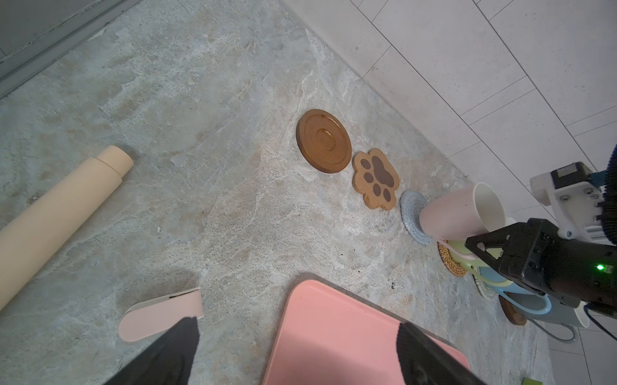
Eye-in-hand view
Of point x=130, y=86 and the knit coaster near x=412, y=213, the one in front from the camera's view is point x=130, y=86.
Of point x=158, y=350 and point x=165, y=247, the one in front from the camera's view is point x=158, y=350.
Of point x=225, y=364 and point x=326, y=88, the one in front from the camera's view is point x=225, y=364.
Of point x=432, y=54 and point x=332, y=180, the one in front from the camera's view is point x=332, y=180.
The real-world distance between point x=332, y=180 and the knit coaster near x=412, y=213 is approximately 20cm.
Straight-line distance, point x=165, y=247 to point x=326, y=88: 37cm.
